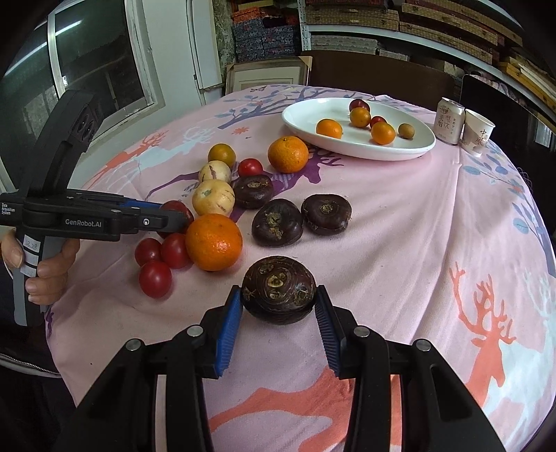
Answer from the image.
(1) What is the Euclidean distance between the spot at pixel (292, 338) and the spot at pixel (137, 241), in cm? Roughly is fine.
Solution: They're about 19 centimeters apart.
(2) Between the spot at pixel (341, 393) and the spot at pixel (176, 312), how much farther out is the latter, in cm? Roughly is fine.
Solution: I'd say 5 centimeters.
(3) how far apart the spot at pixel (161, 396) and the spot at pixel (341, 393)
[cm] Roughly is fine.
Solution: 12 centimeters
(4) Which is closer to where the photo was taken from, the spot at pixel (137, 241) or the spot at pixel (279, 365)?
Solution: Should be the spot at pixel (279, 365).
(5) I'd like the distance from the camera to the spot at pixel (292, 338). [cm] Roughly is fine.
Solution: I'd estimate 13 centimeters.
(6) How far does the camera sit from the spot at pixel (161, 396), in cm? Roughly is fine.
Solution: The depth is 10 centimeters.
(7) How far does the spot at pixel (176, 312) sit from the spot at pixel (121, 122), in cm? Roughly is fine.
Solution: 140 centimeters or so.
